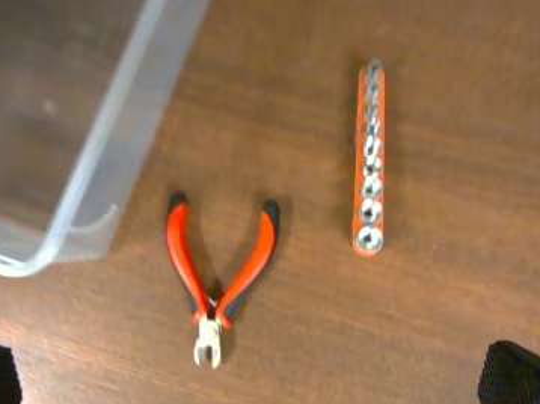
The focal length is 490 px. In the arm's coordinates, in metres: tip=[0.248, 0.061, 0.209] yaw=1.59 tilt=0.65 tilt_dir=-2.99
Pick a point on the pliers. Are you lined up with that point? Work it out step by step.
Pliers: pixel (213, 315)
Spot straight below the gripper: (287, 313)
Gap right in the picture ≈ -0.045 m
Gap up in the picture ≈ -0.001 m
Picture right, in the arm's axes = (cos(yaw), sin(yaw)) = (cos(1.59), sin(1.59)) = (-0.019, 1.000)
Picture up, in the arm's axes = (-sin(yaw), cos(yaw)) = (-1.000, -0.019)
Move = gap right × picture right + gap up × picture up = -0.045 × (-0.019, 1.000) + (-0.001) × (-1.000, -0.019) = (0.002, -0.045) m
Goal = tip + move = (0.248, 0.061) + (0.002, -0.045) = (0.250, 0.016) m
Length of the move = √(0.002² + (-0.045)²) = 0.045 m
Lined up (within 0.02 m)? 0.045 ≥ 0.02, so no
